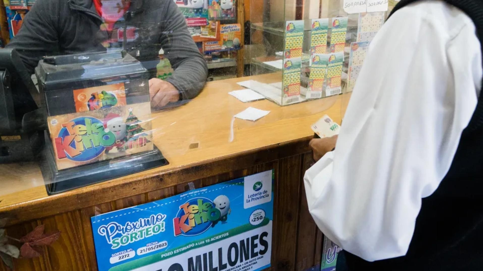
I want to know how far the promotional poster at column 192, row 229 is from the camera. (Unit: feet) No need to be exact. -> 4
